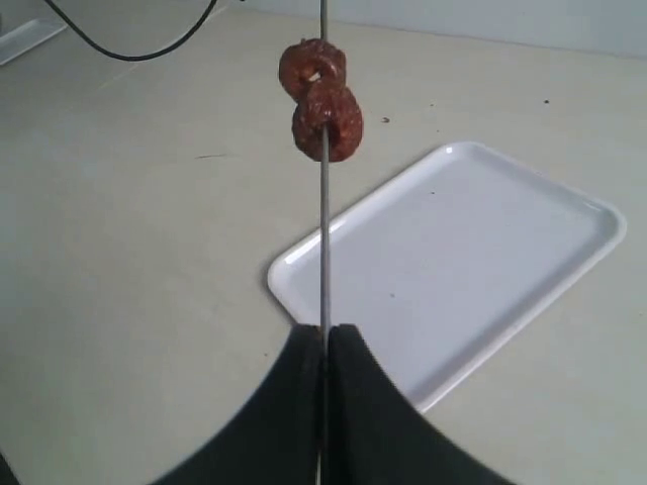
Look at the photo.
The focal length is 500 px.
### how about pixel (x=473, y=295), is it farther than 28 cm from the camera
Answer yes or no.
Yes

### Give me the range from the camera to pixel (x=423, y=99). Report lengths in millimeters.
About 612 mm

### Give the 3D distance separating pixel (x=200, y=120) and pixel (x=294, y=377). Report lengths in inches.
About 25.8 in

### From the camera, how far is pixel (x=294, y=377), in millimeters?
About 90 mm

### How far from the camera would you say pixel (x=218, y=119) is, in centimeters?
About 69.0 cm

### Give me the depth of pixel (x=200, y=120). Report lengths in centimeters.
About 70.0 cm

